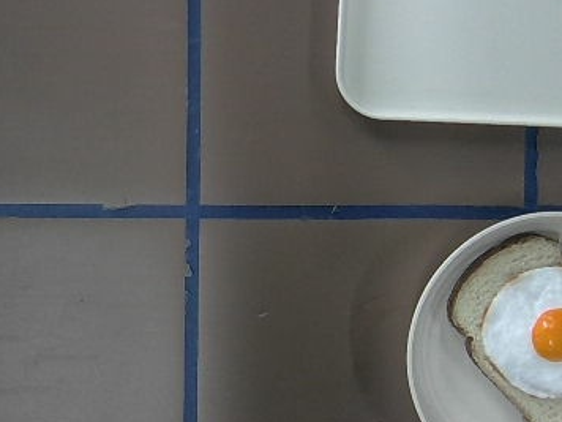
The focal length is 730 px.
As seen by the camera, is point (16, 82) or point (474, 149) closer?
point (16, 82)

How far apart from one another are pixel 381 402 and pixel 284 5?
0.961 feet

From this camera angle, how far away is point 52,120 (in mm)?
511

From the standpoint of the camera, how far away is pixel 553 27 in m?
0.543

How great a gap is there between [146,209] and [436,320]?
0.220 meters

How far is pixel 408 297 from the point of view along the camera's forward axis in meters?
0.539

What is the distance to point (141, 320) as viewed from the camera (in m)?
0.521

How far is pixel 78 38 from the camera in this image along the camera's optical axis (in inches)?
20.15

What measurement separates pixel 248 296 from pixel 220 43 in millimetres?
182

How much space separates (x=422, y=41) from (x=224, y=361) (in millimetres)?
268

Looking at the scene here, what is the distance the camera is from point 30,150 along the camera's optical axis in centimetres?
51.0

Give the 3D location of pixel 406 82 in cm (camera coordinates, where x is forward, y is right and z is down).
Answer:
(53.3, 8.8, -9.1)

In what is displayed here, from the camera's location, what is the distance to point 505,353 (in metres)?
0.520

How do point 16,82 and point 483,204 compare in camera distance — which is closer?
point 16,82

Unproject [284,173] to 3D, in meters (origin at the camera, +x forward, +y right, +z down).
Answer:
(0.529, 0.002, -0.027)

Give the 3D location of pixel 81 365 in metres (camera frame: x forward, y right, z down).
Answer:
(0.517, -0.144, 0.112)

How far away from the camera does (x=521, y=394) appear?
52.7 cm

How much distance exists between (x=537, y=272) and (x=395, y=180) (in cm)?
11.4

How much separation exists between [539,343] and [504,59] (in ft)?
0.653

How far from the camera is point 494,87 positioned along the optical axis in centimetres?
53.9
